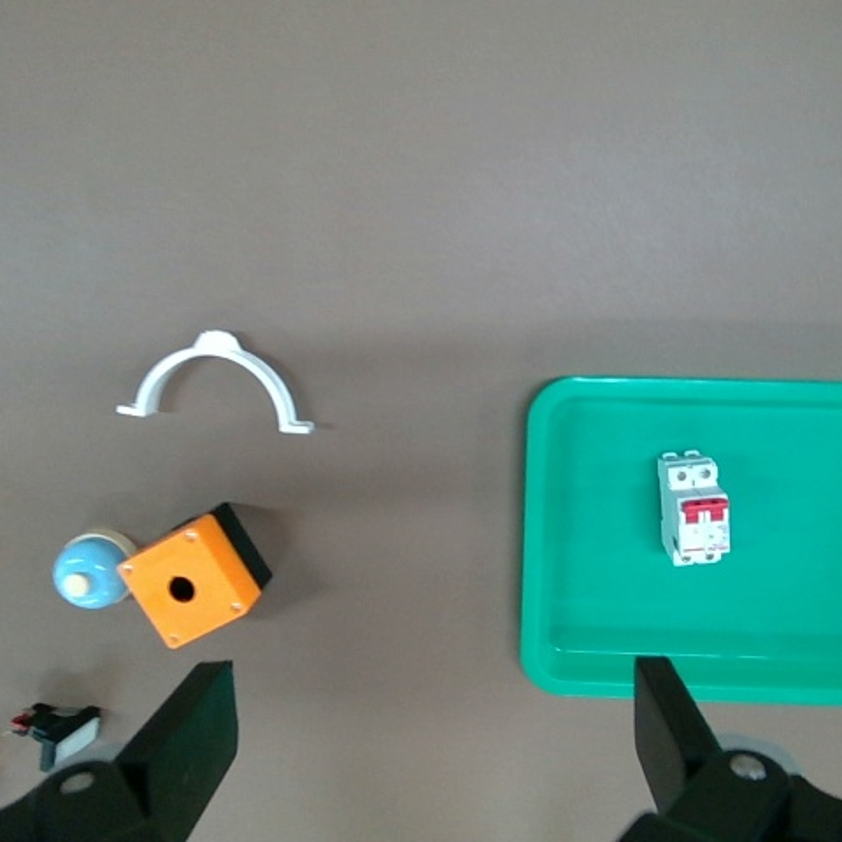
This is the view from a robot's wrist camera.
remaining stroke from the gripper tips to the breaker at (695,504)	30.8 cm
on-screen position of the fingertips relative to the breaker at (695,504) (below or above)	below
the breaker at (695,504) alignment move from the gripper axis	16.5 cm right and 3.3 cm down
